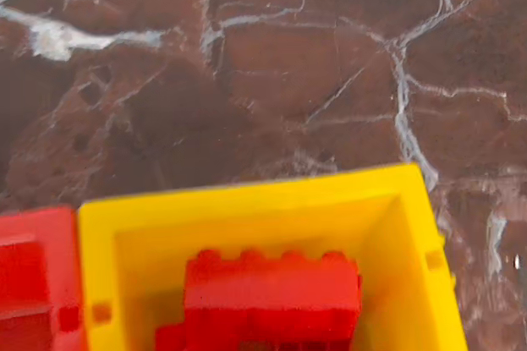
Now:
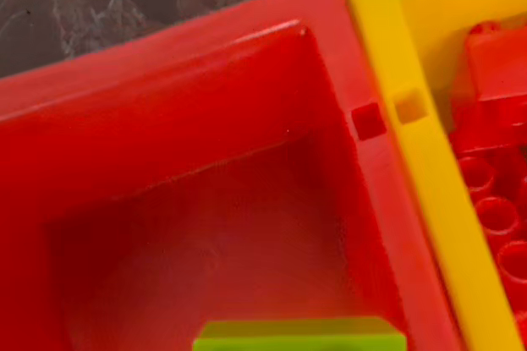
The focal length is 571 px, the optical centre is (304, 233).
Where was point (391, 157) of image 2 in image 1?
[78, 348]
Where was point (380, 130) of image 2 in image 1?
[76, 327]
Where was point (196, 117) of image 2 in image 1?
out of view
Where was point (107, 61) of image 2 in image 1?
out of view
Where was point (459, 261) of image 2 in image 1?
out of view
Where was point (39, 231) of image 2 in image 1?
out of view
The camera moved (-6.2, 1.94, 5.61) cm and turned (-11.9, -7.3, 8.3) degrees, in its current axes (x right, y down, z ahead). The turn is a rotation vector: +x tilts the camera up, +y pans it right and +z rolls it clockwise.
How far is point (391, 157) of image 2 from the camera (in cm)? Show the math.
Match in image 1: (78, 348)
Lens distortion: small, but non-square pixels can throw off triangulation
Estimated depth ≈ 12.6 cm
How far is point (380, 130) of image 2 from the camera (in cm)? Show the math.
Match in image 1: (76, 327)
Lens distortion: small, but non-square pixels can throw off triangulation
Estimated depth ≈ 12.7 cm
